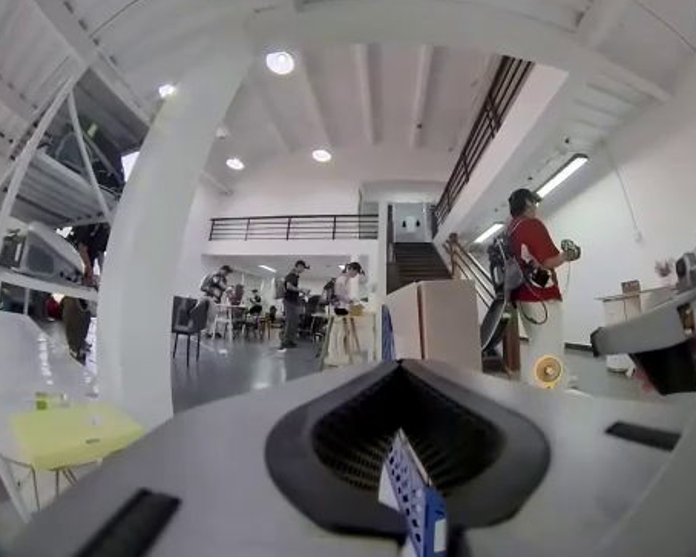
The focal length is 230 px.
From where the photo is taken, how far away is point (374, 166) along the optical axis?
22.823 ft

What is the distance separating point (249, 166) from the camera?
732.6 centimetres

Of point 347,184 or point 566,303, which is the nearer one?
point 566,303

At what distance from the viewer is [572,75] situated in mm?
773

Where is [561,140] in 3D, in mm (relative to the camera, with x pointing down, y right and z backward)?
(-1553, 2417, -1640)

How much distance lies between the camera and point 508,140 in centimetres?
187.4

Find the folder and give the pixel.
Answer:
[445,324]

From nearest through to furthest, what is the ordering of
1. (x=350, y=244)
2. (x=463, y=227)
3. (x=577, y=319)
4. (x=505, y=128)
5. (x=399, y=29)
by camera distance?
(x=399, y=29)
(x=505, y=128)
(x=577, y=319)
(x=463, y=227)
(x=350, y=244)

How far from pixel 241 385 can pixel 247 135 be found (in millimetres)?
6766

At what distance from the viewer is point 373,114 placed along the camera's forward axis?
5.664m

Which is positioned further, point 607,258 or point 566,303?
point 566,303

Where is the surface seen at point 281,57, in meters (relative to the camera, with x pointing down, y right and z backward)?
(-3.786, -1.405, -3.037)

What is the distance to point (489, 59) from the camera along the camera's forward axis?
302.8 centimetres

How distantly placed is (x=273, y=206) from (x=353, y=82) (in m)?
4.305

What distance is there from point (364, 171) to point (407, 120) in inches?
83.37

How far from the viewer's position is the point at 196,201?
21.723 ft

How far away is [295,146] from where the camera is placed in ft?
22.391

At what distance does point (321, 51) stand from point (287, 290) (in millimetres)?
5172
